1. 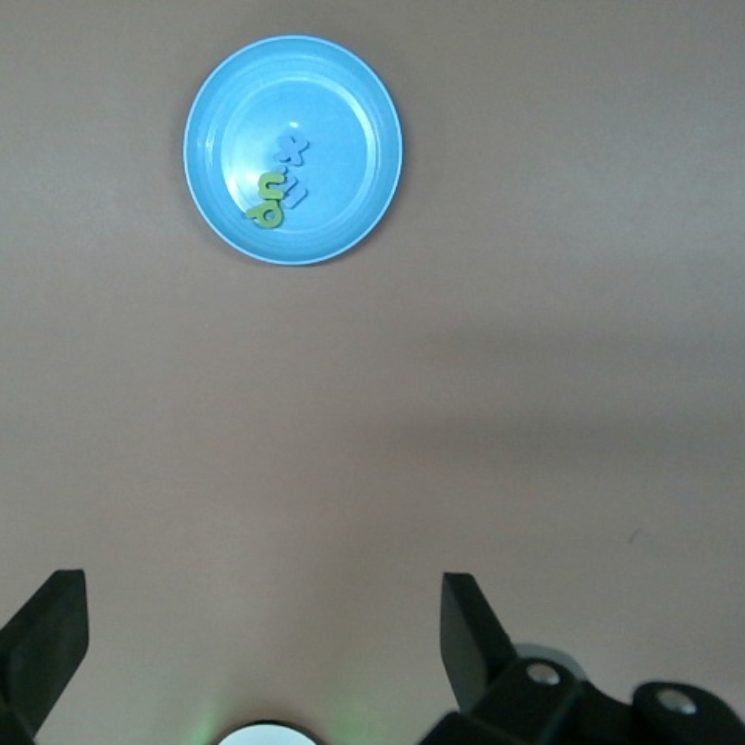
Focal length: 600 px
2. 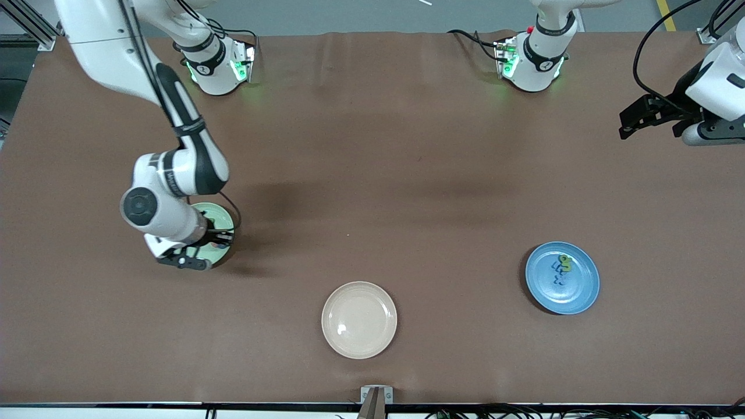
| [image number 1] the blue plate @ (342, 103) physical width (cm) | 20.0 |
